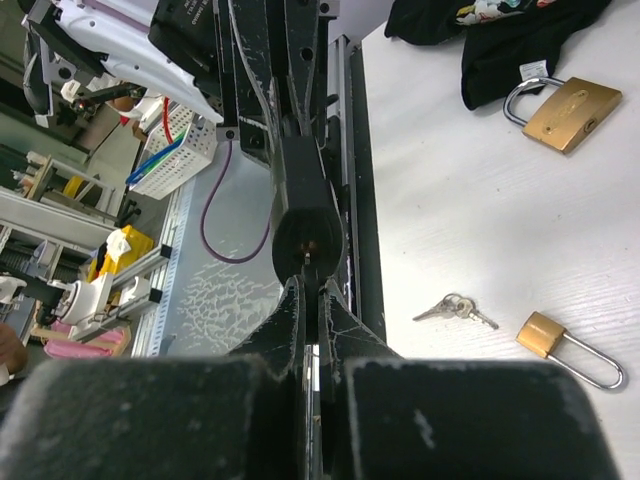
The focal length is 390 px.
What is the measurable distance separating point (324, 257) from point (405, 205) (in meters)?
0.340

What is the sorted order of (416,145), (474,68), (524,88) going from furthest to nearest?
(416,145), (474,68), (524,88)

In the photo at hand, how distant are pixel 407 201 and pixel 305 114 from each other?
11.48 inches

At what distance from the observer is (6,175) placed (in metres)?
4.026

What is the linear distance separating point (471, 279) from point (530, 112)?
18.7 centimetres

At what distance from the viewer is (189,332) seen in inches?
27.35

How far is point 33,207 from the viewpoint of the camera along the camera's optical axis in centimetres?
323.6

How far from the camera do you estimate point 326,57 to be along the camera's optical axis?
0.234 metres

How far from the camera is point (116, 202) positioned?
416.9 cm

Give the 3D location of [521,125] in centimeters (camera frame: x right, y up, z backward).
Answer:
(20.8, 12.0, -40.0)

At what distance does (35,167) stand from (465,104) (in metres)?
4.808

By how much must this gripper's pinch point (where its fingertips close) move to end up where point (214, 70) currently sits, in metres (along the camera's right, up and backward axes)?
(-0.086, 0.160, -0.175)

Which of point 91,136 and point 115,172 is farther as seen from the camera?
point 91,136

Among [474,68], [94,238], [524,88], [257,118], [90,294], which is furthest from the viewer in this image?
[94,238]

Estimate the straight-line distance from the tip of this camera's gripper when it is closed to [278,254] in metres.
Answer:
0.018

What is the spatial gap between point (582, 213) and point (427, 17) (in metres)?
0.331

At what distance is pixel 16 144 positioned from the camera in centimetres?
438.6

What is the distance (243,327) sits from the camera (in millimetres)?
593

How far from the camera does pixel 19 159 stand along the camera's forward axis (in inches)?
164.26

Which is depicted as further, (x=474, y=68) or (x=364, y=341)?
(x=474, y=68)

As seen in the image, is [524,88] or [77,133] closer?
[524,88]

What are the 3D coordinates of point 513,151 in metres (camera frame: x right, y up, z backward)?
(0.200, 0.093, -0.401)

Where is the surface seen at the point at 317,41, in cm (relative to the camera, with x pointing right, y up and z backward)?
(-0.1, 11.6, -22.6)

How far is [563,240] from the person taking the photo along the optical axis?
1.099 feet

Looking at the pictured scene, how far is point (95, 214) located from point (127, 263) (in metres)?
1.353

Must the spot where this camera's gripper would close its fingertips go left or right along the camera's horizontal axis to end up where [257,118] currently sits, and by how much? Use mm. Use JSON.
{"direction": "left", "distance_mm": 38}

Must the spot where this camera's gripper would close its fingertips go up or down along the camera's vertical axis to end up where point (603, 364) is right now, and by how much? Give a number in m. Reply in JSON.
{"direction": "down", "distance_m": 0.074}
